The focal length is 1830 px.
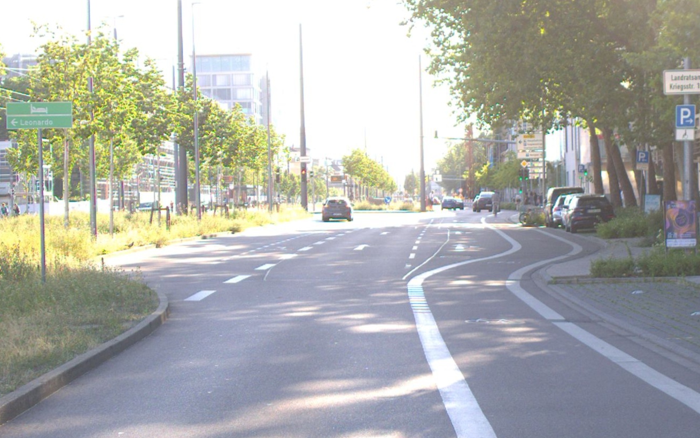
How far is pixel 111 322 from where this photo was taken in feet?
70.7

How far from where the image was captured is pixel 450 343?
19786 mm

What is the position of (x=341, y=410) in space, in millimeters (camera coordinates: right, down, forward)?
(-60, 1386, 13364)

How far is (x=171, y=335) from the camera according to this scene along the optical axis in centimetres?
2069

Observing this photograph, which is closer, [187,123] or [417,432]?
[417,432]

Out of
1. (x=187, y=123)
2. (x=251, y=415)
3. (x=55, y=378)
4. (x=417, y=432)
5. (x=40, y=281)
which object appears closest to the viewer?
(x=417, y=432)

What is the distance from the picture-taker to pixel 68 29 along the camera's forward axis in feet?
146

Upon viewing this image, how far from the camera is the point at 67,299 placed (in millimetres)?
23659

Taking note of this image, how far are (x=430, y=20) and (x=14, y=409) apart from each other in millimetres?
41344

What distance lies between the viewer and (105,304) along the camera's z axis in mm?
23919

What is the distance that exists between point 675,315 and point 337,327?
461cm

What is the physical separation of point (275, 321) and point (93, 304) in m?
2.68

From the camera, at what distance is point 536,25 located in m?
51.7

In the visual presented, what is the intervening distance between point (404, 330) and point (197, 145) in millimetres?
52160

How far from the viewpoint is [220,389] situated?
48.6 feet

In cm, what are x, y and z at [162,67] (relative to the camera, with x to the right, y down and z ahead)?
(-534, -430, 5223)

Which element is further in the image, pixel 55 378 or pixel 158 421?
pixel 55 378

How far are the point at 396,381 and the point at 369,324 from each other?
24.1 ft

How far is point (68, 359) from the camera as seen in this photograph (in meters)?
16.3

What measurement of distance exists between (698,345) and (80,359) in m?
6.57

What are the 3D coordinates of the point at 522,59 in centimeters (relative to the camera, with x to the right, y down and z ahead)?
(505, -461, 5352)

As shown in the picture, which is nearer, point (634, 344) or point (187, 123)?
point (634, 344)

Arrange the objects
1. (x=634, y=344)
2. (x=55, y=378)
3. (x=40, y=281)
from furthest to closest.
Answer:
(x=40, y=281), (x=634, y=344), (x=55, y=378)
